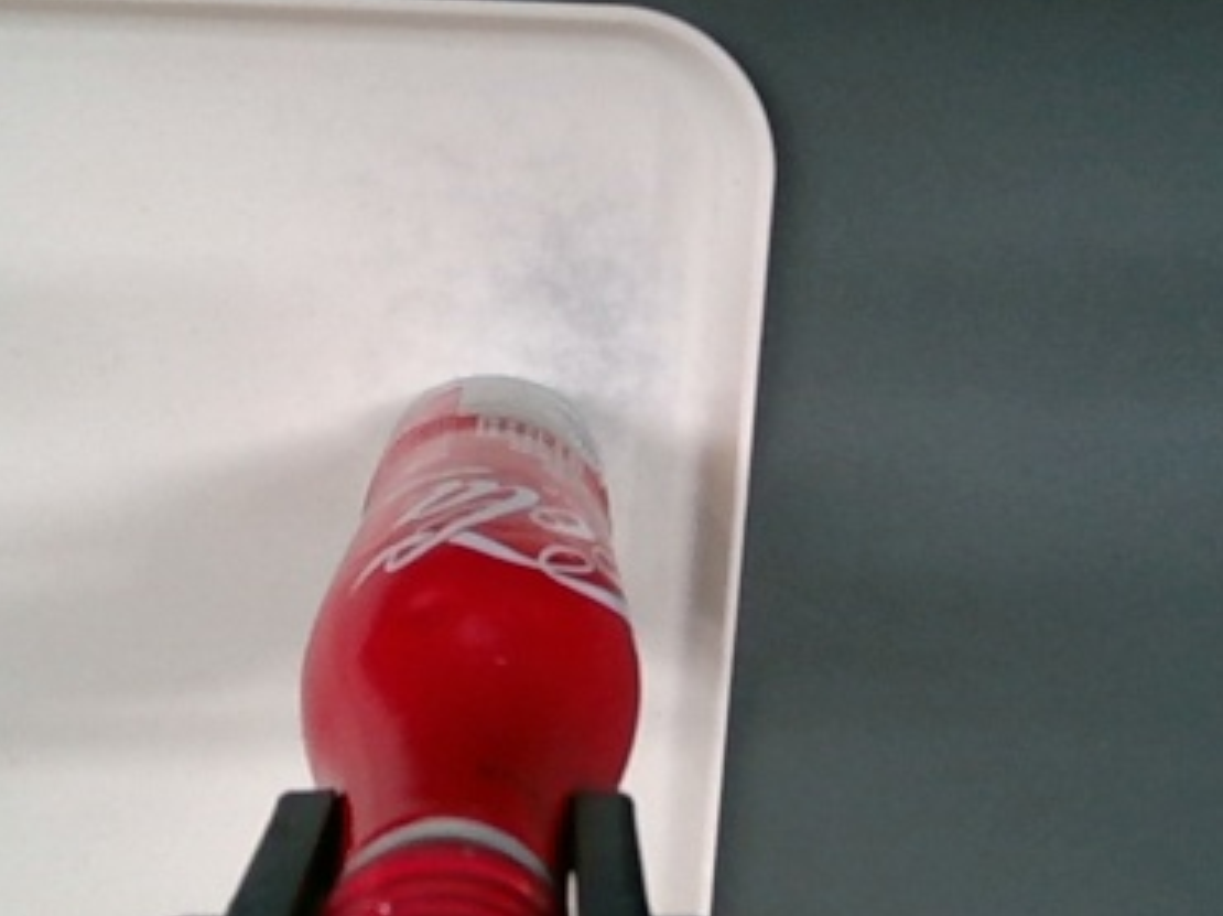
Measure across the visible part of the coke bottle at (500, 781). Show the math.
True size ≈ 3.9 cm
Edges: (318, 780), (618, 783)
Size in pixels = √((618 − 318)² + (783 − 780)²) = 300 px
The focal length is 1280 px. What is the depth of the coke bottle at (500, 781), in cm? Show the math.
Depth = focal length × true size ÷ size in pixels = 1280 × 3.9 ÷ 300 = 16.6 cm
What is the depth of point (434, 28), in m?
0.271
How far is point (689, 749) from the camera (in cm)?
31.0
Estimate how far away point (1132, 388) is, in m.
0.295
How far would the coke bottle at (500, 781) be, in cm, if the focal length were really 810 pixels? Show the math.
Depth = focal length × true size ÷ size in pixels = 810 × 3.9 ÷ 300 = 10.5 cm
